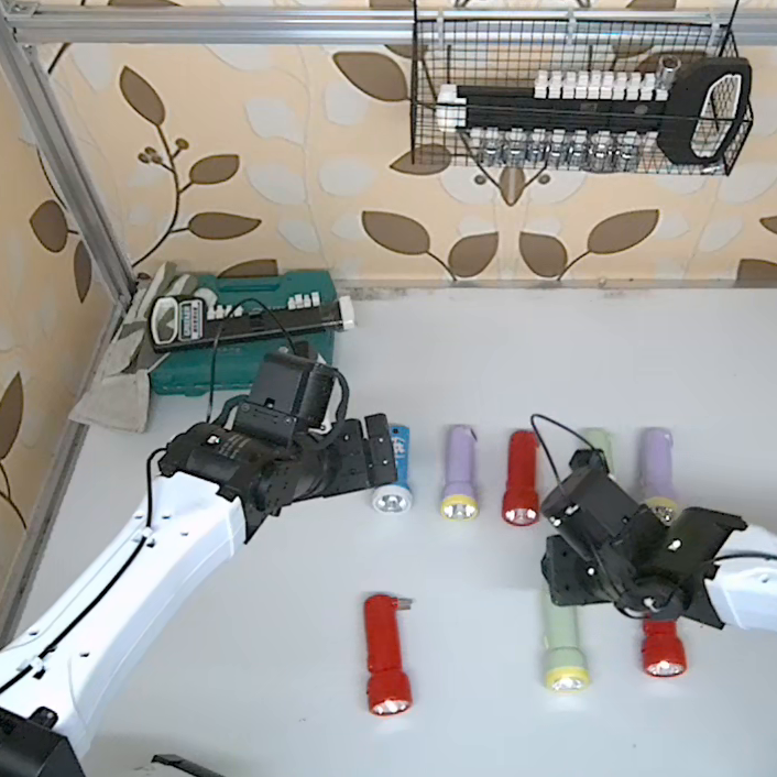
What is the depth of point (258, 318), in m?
1.098
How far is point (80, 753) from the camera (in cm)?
44.1
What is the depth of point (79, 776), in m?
0.426
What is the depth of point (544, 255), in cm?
122.5
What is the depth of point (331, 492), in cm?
74.2
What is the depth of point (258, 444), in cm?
58.8
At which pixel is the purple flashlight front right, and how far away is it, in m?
(656, 447), 1.021 m
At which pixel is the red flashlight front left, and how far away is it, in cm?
(390, 689), 83.6 cm
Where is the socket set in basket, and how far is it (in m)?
(697, 110), 0.849 m
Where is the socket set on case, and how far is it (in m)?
(171, 323), 1.096 m
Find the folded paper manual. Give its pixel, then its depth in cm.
(120, 400), 109.3 cm
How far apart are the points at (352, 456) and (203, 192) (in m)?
0.573
